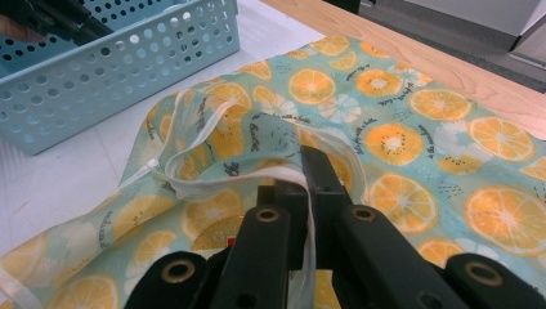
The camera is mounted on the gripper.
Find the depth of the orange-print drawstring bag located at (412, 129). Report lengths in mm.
It's about 254 millimeters away.
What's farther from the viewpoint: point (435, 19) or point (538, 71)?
Point (435, 19) sits farther back.
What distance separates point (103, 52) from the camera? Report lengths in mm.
Point (103, 52) sits about 265 millimeters away.
